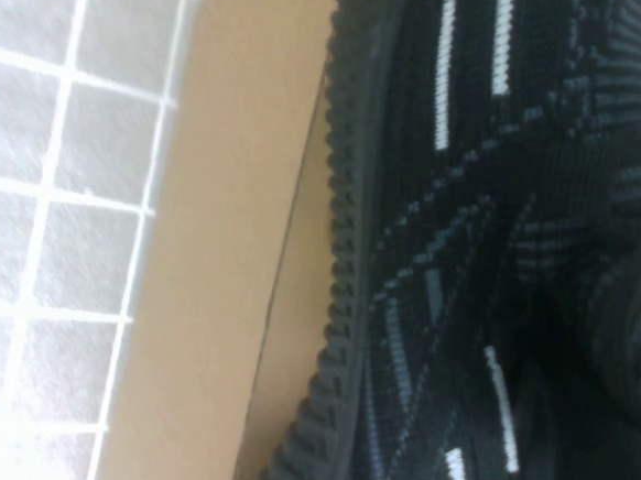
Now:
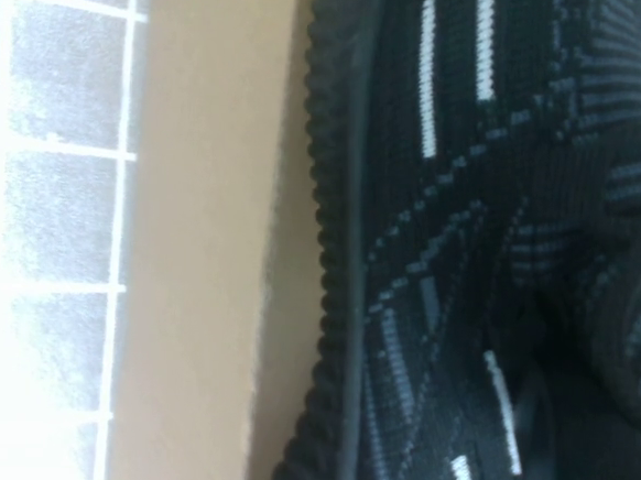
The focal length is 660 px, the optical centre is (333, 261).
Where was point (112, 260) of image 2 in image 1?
[124, 296]
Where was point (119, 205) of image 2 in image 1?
[135, 251]
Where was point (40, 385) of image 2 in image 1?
[51, 397]
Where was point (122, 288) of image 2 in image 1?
[129, 320]
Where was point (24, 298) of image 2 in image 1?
[49, 322]
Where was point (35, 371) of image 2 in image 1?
[49, 384]
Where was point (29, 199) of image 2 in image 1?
[63, 241]
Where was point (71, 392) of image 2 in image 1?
[76, 405]
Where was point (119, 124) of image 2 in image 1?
[143, 186]
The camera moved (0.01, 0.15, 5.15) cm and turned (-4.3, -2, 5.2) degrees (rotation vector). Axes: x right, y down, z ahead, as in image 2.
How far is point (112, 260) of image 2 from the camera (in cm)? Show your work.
Match in image 1: (124, 296)
Lens distortion: small
Corrected for the turn = (124, 296) rotated by (4.3, 2, -5.2) degrees = (151, 264)
Shift in x = 151 - 112 = 39 px
Pixels from centre = 151 - 333 = -182 px
Depth = (focal length · move right - pixels from centre · move ahead) / shift = (660 · 0.01 - (-182) · 5.15) / 39 = (6.6 - (-937.3)) / 39 = 943.9 / 39 = 24.2 cm
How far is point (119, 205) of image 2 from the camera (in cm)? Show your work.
Match in image 1: (135, 251)
Lens distortion: small
Corrected for the turn = (135, 251) rotated by (4.3, 2, -5.2) degrees = (157, 219)
Shift in x = 157 - 119 = 38 px
Pixels from centre = 157 - 333 = -176 px
Depth = (focal length · move right - pixels from centre · move ahead) / shift = (660 · 0.01 - (-176) · 5.15) / 38 = (6.6 - (-906.4)) / 38 = 913 / 38 = 24.0 cm
